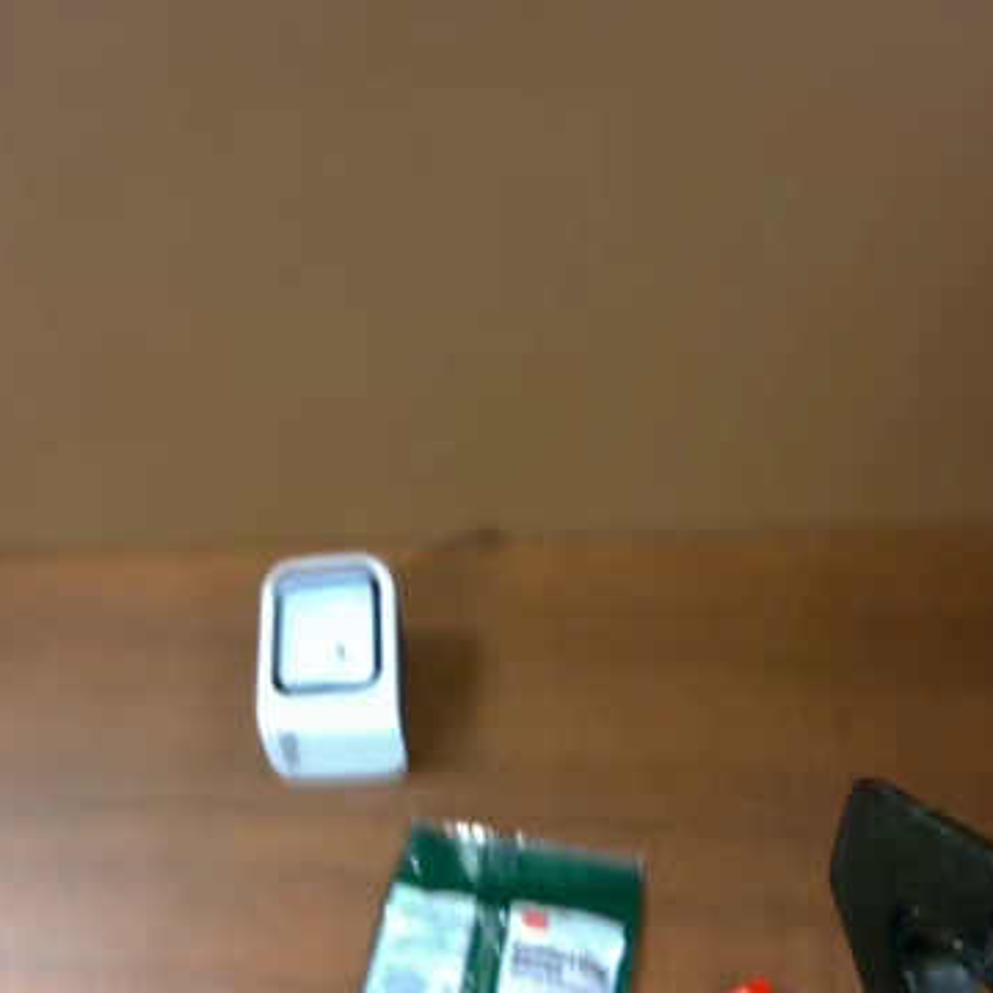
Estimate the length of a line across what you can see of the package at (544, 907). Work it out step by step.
True span ≈ 14.3 cm
Endpoints: (387, 907), (641, 907)
Span in the image = 641 - 387 = 254 px
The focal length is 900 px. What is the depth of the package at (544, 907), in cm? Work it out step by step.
Depth = focal length * true span / span in the image = 900 * 14.3 / 254 = 50.7 cm
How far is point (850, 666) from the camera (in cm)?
57.9
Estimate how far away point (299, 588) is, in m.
0.60
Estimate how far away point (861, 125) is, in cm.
46.1
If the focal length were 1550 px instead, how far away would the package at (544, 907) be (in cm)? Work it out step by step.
Depth = focal length * true span / span in the image = 1550 * 14.3 / 254 = 87.3 cm
